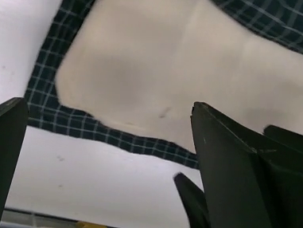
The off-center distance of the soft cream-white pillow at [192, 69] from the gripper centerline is 0.07 meters right.
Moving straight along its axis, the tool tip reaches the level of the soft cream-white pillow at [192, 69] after 0.11 meters.
